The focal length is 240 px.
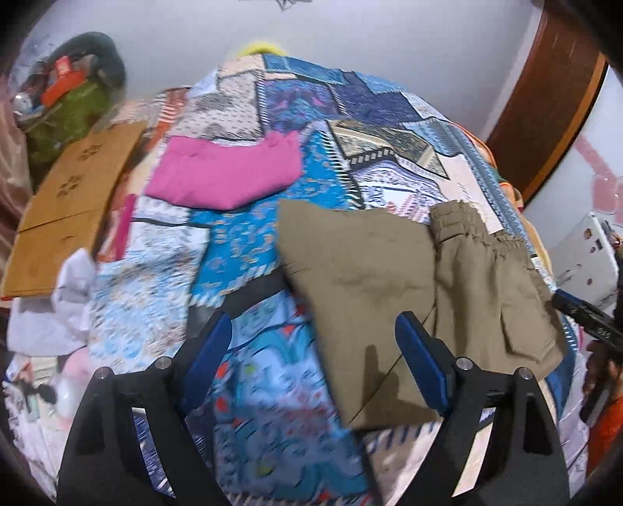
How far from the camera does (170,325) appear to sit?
20.7cm

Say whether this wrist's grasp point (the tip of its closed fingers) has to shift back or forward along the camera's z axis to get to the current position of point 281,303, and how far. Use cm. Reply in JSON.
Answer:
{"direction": "forward", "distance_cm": 5.5}

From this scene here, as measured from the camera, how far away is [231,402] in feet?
0.528

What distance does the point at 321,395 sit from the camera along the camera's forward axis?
0.461 feet

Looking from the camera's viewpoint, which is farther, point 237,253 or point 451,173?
point 451,173

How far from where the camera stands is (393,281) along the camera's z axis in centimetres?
17.4

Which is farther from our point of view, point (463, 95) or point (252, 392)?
point (463, 95)

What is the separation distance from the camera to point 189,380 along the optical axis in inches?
2.44

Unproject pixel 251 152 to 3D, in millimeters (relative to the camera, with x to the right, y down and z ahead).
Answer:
(-108, -171, 385)

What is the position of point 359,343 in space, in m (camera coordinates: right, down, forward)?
(0.030, 0.061, 0.147)

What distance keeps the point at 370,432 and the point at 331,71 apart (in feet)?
2.777

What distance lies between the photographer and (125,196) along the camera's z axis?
287 mm

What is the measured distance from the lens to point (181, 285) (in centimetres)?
24.0

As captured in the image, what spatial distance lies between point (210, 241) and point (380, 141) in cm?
29.6

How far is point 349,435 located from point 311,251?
0.134 meters

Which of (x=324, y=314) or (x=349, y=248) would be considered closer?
(x=324, y=314)

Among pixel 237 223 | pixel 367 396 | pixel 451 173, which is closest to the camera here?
pixel 367 396

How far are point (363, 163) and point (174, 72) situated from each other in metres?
1.418

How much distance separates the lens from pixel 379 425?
11.9 cm

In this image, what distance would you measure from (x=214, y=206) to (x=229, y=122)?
24.8 centimetres

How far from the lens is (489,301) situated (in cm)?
15.5

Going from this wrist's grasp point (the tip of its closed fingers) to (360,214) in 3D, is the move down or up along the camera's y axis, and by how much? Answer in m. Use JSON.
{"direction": "up", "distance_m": 0.067}

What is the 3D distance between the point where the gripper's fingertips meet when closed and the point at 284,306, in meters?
0.058

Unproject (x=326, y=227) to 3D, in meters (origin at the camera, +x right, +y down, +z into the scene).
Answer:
(0.011, -0.018, 0.188)

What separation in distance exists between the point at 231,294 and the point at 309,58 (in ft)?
4.896

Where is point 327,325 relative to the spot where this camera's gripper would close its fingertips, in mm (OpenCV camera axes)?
(10, 16, 24)

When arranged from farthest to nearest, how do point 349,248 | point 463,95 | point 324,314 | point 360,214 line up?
1. point 463,95
2. point 360,214
3. point 349,248
4. point 324,314
